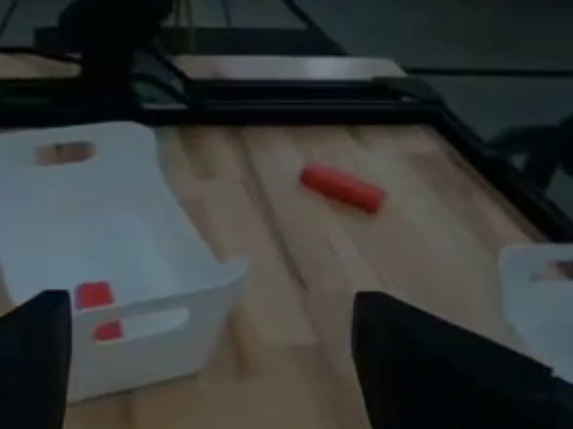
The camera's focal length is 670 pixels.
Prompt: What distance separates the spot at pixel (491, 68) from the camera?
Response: 3.410 meters.

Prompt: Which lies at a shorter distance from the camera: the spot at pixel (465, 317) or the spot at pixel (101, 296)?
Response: The spot at pixel (101, 296).

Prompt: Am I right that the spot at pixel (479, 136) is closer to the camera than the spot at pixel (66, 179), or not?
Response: No.

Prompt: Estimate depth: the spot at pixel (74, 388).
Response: 0.373 meters.

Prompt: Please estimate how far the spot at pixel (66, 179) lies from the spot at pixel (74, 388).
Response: 0.184 meters.

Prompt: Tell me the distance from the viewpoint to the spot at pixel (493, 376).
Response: 0.080 meters.

